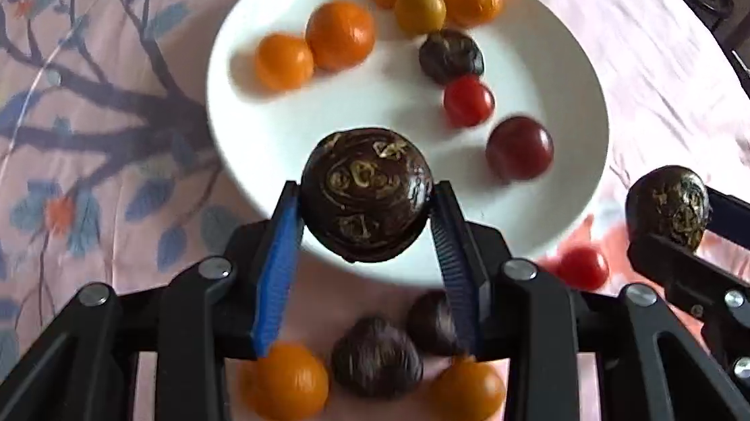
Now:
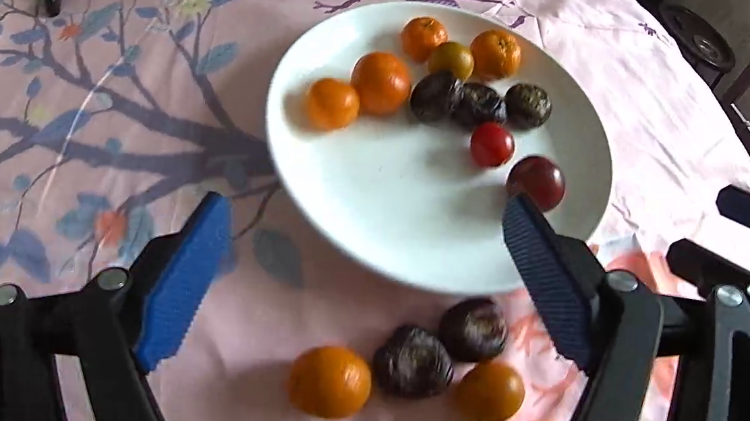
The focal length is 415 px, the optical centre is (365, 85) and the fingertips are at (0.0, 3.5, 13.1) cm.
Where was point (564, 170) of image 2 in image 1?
[551, 131]
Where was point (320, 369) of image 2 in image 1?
[269, 371]
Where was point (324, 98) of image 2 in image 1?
[272, 56]
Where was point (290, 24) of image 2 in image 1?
out of view
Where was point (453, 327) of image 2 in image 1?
[423, 319]
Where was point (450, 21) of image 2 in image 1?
out of view
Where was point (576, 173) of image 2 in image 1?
[565, 133]
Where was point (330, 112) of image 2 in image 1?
[280, 72]
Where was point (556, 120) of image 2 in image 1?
[542, 72]
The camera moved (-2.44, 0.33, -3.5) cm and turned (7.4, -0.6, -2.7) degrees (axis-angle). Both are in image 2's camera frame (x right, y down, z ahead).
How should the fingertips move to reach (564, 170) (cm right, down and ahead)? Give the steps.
Same point in image 1: (551, 131)
Lens distortion: too large to triangulate
Depth ≈ 28.4 cm
Right of the camera ≈ 15.0 cm
Down from the camera ≈ 6.5 cm
Offset = (right, down, depth) - fingertips = (15.0, 6.5, 28.4) - (0.0, 3.5, 13.1) = (15.0, 3.0, 15.3) cm
Between the fingers? no
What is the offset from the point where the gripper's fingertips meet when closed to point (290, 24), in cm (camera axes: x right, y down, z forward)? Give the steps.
Same point in image 1: out of view, so can't triangulate
Depth ≈ 36.5 cm
Right of the camera ≈ -6.7 cm
Down from the camera ≈ -5.5 cm
Offset = (right, down, depth) - fingertips = (-6.7, -5.5, 36.5) - (0.0, 3.5, 13.1) = (-6.7, -9.0, 23.4) cm
Between the fingers? no
